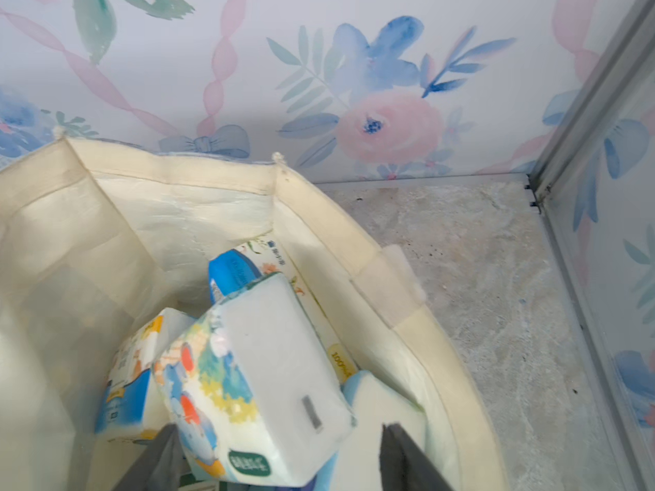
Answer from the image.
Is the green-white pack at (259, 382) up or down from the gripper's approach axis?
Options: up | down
down
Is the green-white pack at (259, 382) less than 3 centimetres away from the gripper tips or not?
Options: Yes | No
No
